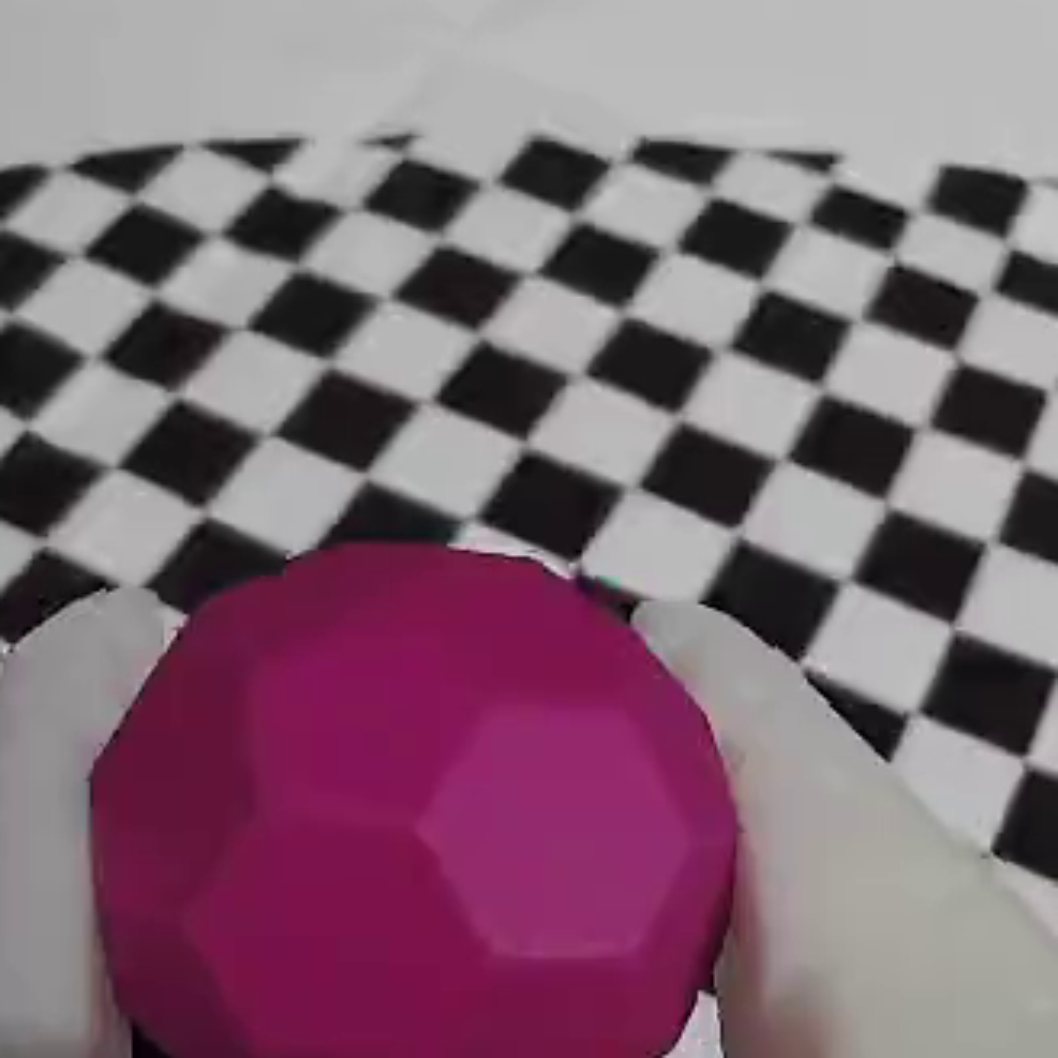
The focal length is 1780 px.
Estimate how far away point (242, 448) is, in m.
0.313
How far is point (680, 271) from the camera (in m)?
0.347
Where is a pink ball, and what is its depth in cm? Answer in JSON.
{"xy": [419, 821], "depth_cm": 8.4}
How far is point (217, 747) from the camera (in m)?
0.089
